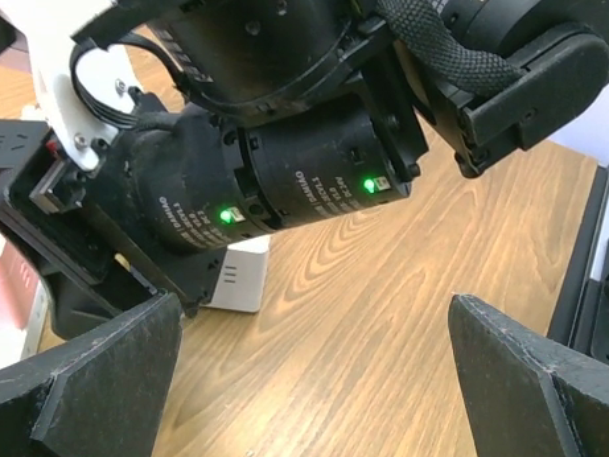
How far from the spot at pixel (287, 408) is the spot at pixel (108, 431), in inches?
around 9.3 in
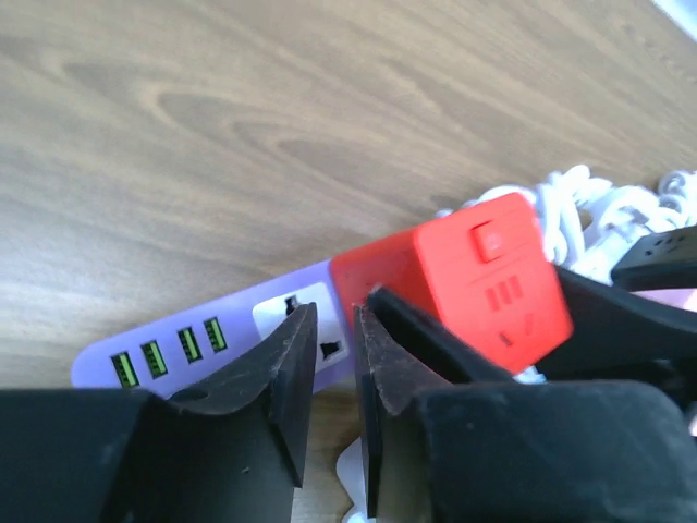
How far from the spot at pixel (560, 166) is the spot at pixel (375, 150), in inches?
around 6.4 in
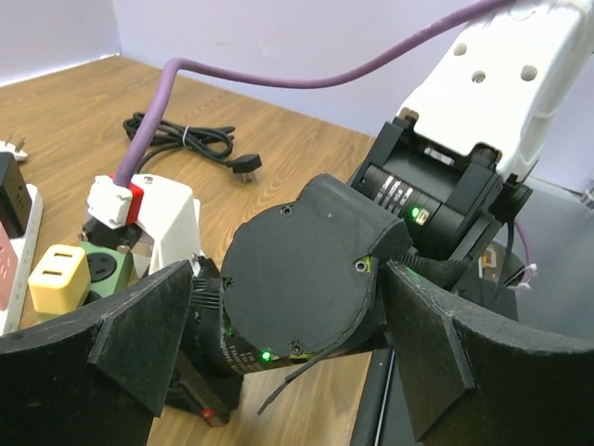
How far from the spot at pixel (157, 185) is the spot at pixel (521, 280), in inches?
around 17.8 in
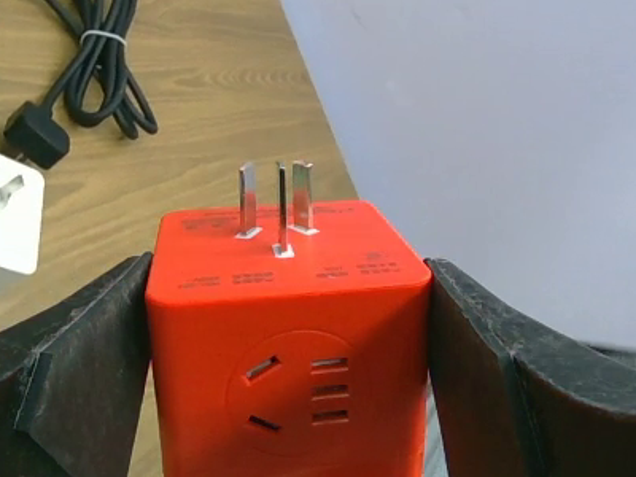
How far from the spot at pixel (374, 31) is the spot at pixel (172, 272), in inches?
around 27.8 in
